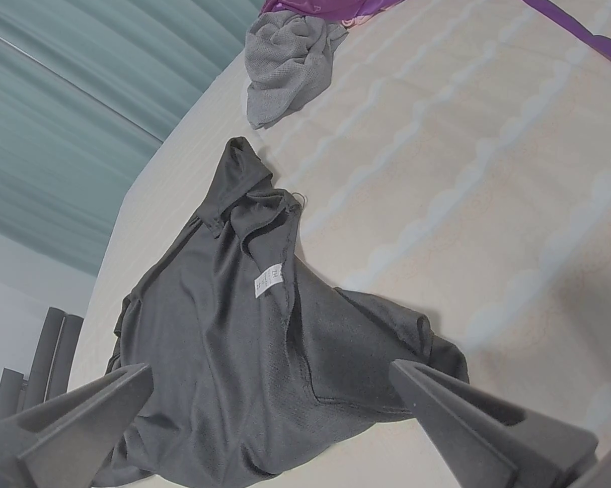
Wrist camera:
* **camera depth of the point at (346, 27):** 0.386 meters
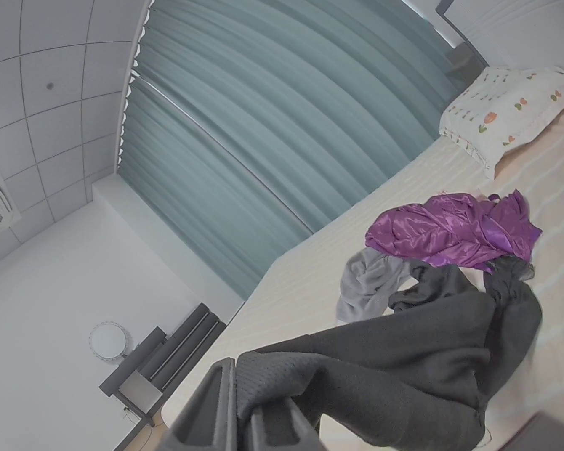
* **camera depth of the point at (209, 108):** 1.740 meters
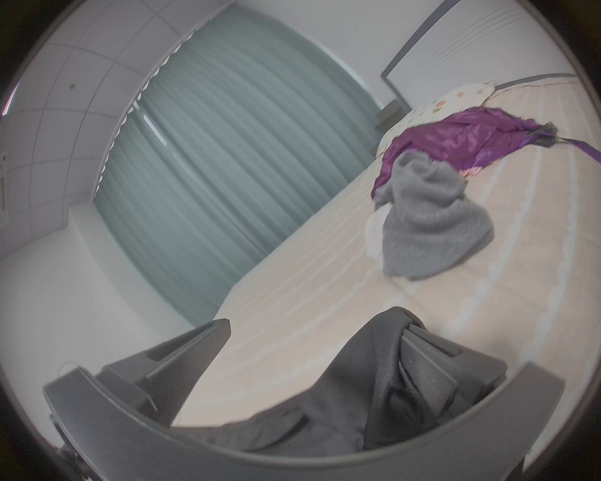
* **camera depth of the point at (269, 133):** 1.195 meters
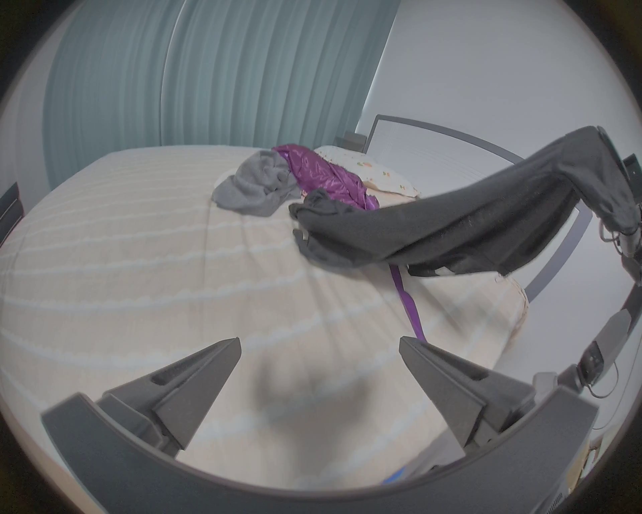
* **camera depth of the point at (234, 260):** 0.251 meters
